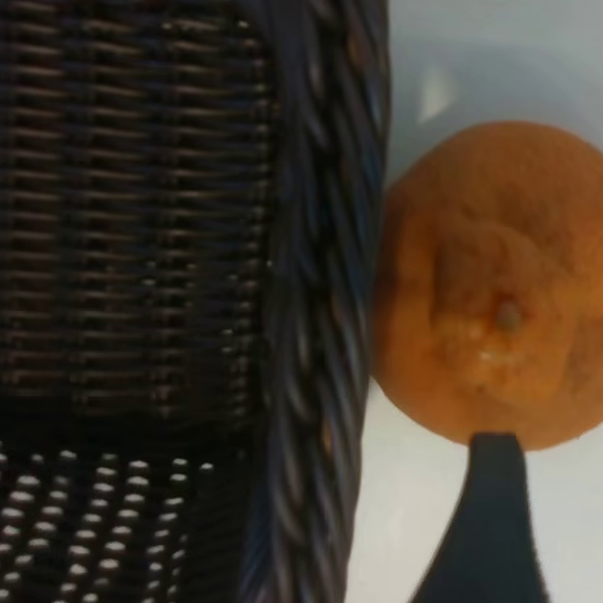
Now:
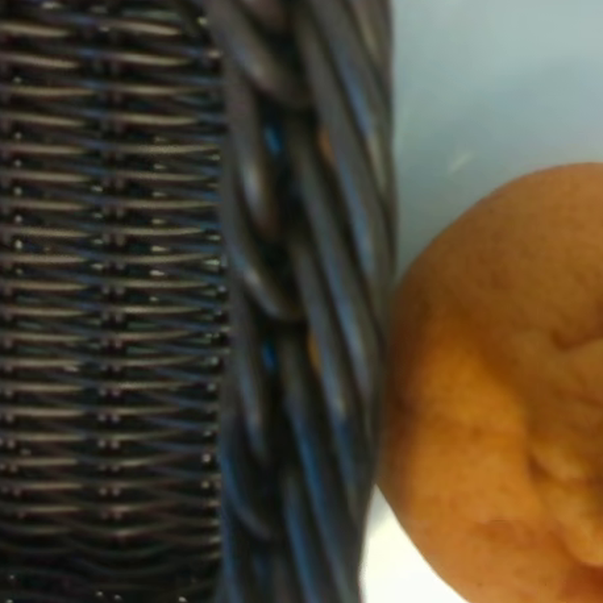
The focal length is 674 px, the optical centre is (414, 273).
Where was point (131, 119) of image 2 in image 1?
[185, 89]
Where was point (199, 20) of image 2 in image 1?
[239, 23]
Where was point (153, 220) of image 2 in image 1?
[198, 165]
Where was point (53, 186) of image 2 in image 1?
[123, 140]
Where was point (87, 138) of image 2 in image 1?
[150, 103]
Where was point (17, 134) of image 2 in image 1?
[98, 102]
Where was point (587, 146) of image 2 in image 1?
[513, 107]
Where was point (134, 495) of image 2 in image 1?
[178, 379]
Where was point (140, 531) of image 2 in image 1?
[181, 408]
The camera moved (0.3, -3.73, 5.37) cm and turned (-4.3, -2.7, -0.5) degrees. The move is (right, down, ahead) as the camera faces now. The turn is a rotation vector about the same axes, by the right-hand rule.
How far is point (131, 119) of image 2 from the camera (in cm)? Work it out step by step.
In image 1: (185, 89)
Lens distortion: small
With the camera's turn undone = (185, 89) rotated by (4.3, 2.7, 0.5) degrees = (217, 35)
Parallax in x = 217 - 131 = 86 px
Pixels from centre = 217 - 414 = -197 px
Depth = (focal length * move right - pixels from centre * move ahead) / parallax = (674 * 0.3 - (-197) * 5.37) / 86 = (202.2 - (-1057.89)) / 86 = 1260.09 / 86 = 14.7 cm
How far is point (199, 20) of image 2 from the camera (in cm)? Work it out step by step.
In image 1: (239, 23)
Lens distortion: small
With the camera's turn undone = (239, 23) rotated by (4.3, 2.7, 0.5) degrees = (270, -35)
Parallax in x = 270 - 199 = 71 px
Pixels from centre = 270 - 414 = -144 px
Depth = (focal length * move right - pixels from centre * move ahead) / parallax = (674 * 0.3 - (-144) * 5.37) / 71 = (202.2 - (-773.28)) / 71 = 975.48 / 71 = 13.7 cm
